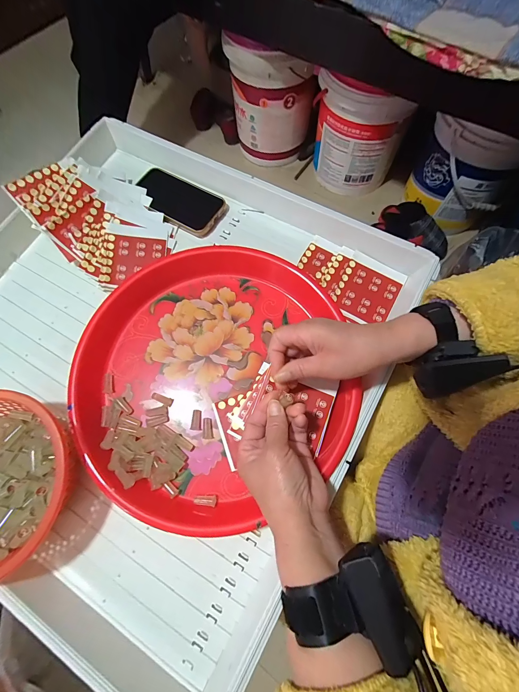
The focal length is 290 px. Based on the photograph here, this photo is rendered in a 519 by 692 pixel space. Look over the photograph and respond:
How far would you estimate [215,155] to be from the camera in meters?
1.297

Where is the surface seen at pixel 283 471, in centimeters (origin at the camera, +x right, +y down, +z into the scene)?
(2.1, 11.0, 25.7)

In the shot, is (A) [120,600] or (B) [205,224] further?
(B) [205,224]

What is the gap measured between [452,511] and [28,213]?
57.7 centimetres

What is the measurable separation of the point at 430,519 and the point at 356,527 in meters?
0.089

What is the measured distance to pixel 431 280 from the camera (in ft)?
1.228

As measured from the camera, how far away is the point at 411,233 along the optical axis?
921 millimetres

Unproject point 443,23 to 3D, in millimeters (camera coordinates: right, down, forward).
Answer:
(342, -601, 545)

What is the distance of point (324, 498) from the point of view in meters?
0.268

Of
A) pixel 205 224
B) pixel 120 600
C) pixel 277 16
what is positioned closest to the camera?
pixel 120 600

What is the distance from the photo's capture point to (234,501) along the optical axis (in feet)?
1.063

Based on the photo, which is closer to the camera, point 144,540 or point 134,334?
point 144,540

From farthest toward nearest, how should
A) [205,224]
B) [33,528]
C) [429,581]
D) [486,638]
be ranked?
[205,224], [33,528], [429,581], [486,638]

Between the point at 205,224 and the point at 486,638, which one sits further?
the point at 205,224

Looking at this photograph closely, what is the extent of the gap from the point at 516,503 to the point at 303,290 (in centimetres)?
28.0

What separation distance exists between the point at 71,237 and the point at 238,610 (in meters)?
0.506

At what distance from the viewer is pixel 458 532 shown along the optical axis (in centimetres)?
18.8

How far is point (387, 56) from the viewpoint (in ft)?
2.019

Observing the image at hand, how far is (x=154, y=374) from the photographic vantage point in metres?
0.376

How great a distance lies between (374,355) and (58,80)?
77.71 inches

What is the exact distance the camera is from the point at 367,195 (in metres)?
1.078

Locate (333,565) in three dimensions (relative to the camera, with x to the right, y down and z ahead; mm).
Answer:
(59, 177, 236)

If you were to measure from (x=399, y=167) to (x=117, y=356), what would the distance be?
1.119 m
